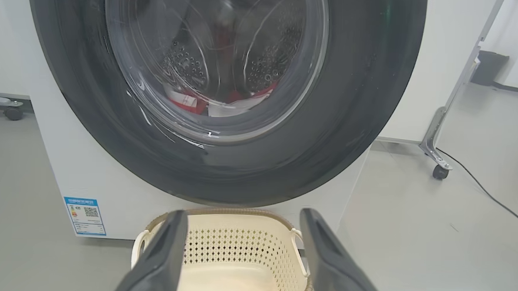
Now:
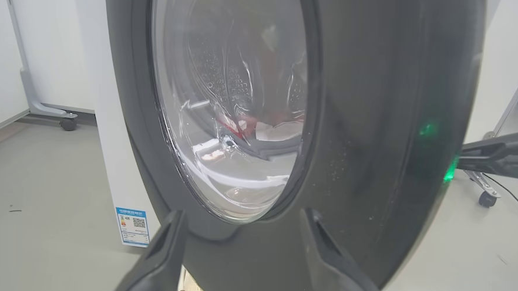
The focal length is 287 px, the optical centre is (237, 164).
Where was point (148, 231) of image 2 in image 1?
[102, 220]
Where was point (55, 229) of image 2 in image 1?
[2, 225]
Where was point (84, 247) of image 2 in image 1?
[35, 243]
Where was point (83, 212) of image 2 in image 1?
[33, 205]
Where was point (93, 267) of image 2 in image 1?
[45, 263]
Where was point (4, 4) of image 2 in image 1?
out of view
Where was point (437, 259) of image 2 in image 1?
[394, 230]
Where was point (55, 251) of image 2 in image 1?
[2, 249]
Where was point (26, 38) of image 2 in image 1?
out of view
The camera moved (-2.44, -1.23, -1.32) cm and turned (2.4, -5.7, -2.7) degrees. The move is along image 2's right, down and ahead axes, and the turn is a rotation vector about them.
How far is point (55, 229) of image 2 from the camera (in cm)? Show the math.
Match in image 1: (2, 225)
Lens distortion: too large to triangulate
Depth ≈ 57.5 cm
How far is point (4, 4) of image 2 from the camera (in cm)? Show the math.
Match in image 1: out of view, so can't triangulate
Depth ≈ 67.8 cm
